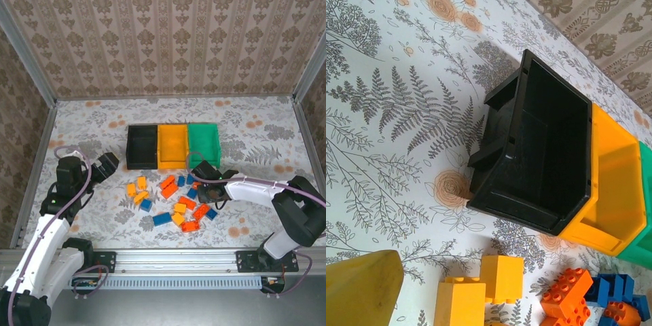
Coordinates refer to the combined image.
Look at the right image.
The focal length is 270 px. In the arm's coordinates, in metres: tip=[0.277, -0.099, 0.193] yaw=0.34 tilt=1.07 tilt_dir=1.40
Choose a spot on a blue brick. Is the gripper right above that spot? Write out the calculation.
Blue brick: at (614, 288)
Spot straight below the gripper: (389, 272)
Error right in the picture: about 0.276 m
Error up in the picture: about -0.019 m
Picture right, in the arm's axes = (cos(yaw), sin(yaw)) = (cos(0.34), sin(0.34)) = (0.943, 0.333)
Picture up, in the arm's axes = (-sin(yaw), cos(yaw)) = (-0.333, 0.943)
Move = error right * picture right + error up * picture up = 0.276 * (0.943, 0.333) + (-0.019) * (-0.333, 0.943) = (0.267, 0.074) m
Goal = tip + move = (0.277, -0.099) + (0.267, 0.074) = (0.544, -0.025) m
Distance to move = sqrt(0.267^2 + 0.074^2) = 0.277 m
Lined up (within 0.02 m)? 0.277 >= 0.02, so no
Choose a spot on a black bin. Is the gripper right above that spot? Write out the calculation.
Black bin: at (543, 153)
Spot straight below the gripper: (389, 272)
Error right in the picture: about 0.173 m
Error up in the picture: about 0.160 m
Picture right, in the arm's axes = (cos(yaw), sin(yaw)) = (cos(0.34), sin(0.34)) = (0.943, 0.333)
Picture up, in the arm's axes = (-sin(yaw), cos(yaw)) = (-0.333, 0.943)
Move = error right * picture right + error up * picture up = 0.173 * (0.943, 0.333) + 0.160 * (-0.333, 0.943) = (0.110, 0.208) m
Goal = tip + move = (0.277, -0.099) + (0.110, 0.208) = (0.387, 0.109) m
Distance to move = sqrt(0.110^2 + 0.208^2) = 0.235 m
Lined up (within 0.02 m)? 0.235 >= 0.02, so no
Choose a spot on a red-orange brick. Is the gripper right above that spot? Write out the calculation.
Red-orange brick: at (566, 293)
Spot straight below the gripper: (389, 272)
Error right in the picture: about 0.182 m
Error up in the picture: about -0.021 m
Picture right, in the arm's axes = (cos(yaw), sin(yaw)) = (cos(0.34), sin(0.34)) = (0.943, 0.333)
Picture up, in the arm's axes = (-sin(yaw), cos(yaw)) = (-0.333, 0.943)
Move = error right * picture right + error up * picture up = 0.182 * (0.943, 0.333) + (-0.021) * (-0.333, 0.943) = (0.179, 0.041) m
Goal = tip + move = (0.277, -0.099) + (0.179, 0.041) = (0.456, -0.058) m
Distance to move = sqrt(0.179^2 + 0.041^2) = 0.184 m
Lined up (within 0.02 m)? 0.184 >= 0.02, so no
